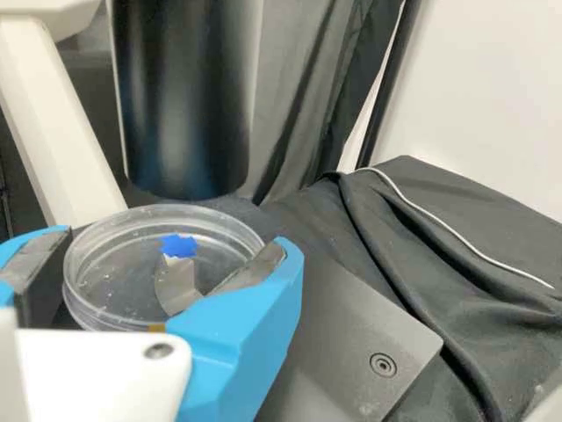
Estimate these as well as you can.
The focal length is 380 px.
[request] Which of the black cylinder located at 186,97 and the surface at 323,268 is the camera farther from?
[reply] The surface at 323,268.
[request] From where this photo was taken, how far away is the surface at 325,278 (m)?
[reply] 0.231 m.
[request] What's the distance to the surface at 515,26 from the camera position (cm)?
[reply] 64.3 cm.
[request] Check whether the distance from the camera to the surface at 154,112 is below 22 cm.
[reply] Yes.
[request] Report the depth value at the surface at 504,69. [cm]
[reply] 67.6 cm.
